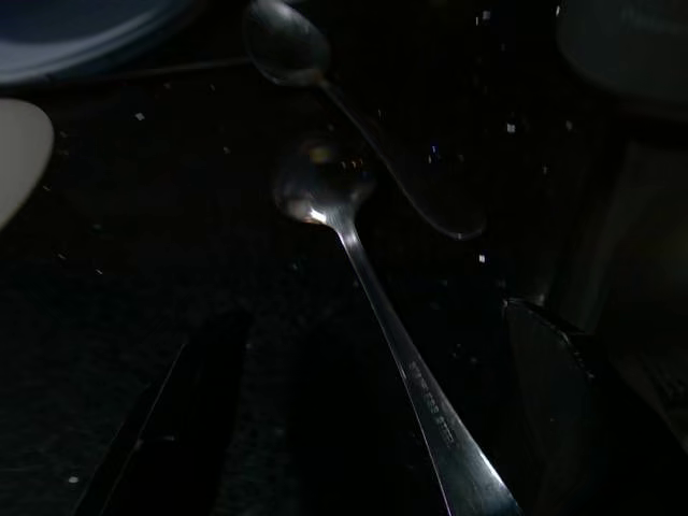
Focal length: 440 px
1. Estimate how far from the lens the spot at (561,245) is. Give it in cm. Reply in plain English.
Approximately 15.4cm.
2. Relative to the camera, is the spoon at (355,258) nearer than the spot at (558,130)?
Yes
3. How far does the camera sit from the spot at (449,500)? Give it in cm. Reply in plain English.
9.5cm, roughly.
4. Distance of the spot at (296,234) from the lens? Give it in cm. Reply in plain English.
Somewhere near 15.9cm.
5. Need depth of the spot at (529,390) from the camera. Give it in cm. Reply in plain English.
It's about 9.3cm away.
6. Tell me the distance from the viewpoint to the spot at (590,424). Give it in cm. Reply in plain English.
Close to 7.1cm.
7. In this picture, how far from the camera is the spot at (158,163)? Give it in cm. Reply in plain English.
Depth: 19.9cm.
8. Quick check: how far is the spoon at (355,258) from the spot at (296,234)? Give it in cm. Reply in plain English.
It's about 2.5cm.
